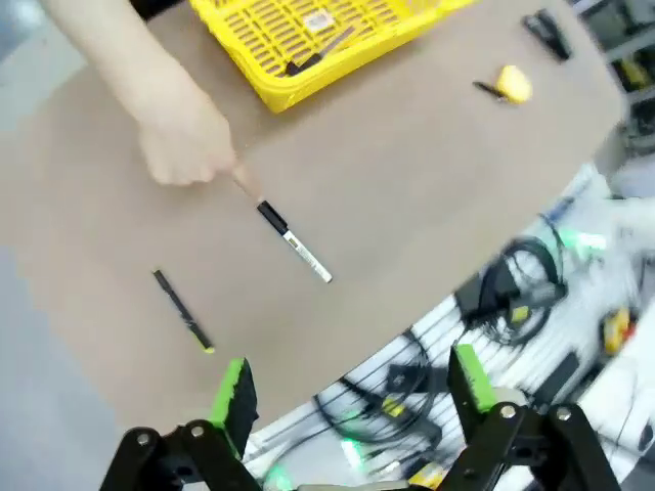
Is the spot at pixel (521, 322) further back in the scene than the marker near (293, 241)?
yes
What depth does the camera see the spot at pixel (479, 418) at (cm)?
9.4 centimeters
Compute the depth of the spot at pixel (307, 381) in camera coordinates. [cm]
49.8 centimeters
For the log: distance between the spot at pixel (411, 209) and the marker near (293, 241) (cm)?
17.5 centimeters
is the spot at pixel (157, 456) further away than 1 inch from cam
yes
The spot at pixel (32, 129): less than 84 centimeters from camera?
yes
